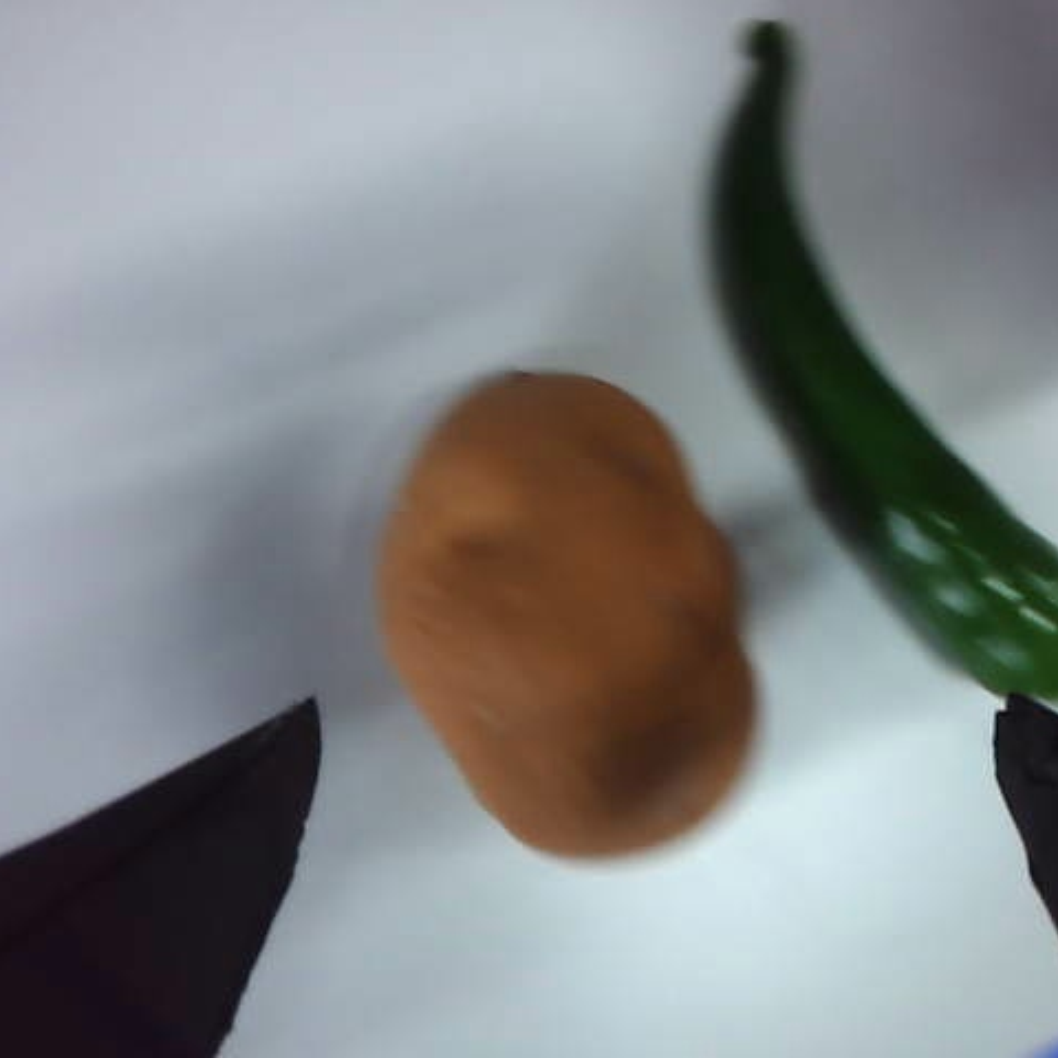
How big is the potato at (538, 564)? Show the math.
Actual span ≈ 8.4 cm
Edge pixels: (454, 408), (682, 830)
Apparent span = √((682 − 454)² + (830 − 408)²) = 480 px
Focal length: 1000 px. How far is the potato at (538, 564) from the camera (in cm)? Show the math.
Distance = focal length × actual span / apparent span = 1000 × 8.4 / 480 = 17.5 cm
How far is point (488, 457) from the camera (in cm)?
16.9
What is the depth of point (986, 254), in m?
0.25
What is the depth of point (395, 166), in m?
0.23
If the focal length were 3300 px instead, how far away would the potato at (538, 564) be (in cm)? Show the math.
Distance = focal length × actual span / apparent span = 3300 × 8.4 / 480 = 57.8 cm
